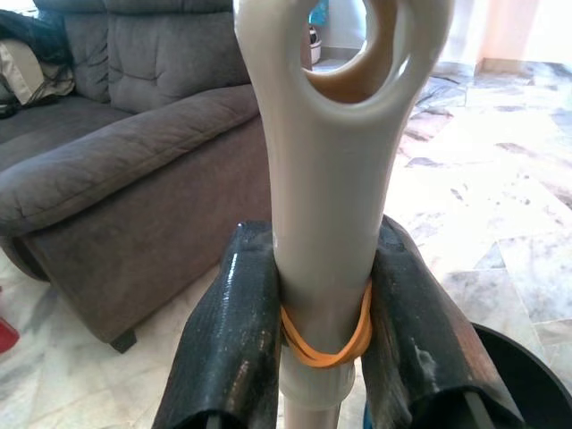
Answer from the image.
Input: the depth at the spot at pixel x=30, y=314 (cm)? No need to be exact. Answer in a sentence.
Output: Relative to the camera, the spot at pixel x=30, y=314 sits at a depth of 114 cm.
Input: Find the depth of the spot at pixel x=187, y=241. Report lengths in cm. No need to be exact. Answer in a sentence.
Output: In this image, the depth of the spot at pixel x=187, y=241 is roughly 94 cm.
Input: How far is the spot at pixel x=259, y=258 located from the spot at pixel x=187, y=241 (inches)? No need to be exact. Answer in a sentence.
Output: Taking depth into account, the spot at pixel x=259, y=258 and the spot at pixel x=187, y=241 are 36 in apart.
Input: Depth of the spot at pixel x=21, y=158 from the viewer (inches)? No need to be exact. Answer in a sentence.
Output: The spot at pixel x=21, y=158 has a depth from the camera of 39 in.
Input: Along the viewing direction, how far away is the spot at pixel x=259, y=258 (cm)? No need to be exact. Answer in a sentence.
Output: The spot at pixel x=259, y=258 lies at roughly 7 cm from the camera.
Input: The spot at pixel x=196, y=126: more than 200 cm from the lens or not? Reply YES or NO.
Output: NO
